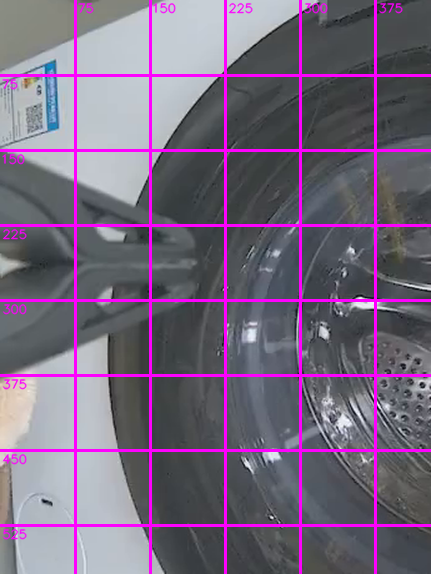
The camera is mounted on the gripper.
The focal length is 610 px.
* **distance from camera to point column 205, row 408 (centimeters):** 45.7
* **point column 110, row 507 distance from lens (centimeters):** 55.1
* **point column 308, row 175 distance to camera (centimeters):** 43.0
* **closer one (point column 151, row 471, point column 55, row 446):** point column 151, row 471
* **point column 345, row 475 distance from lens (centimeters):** 46.1
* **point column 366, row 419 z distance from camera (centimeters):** 45.7
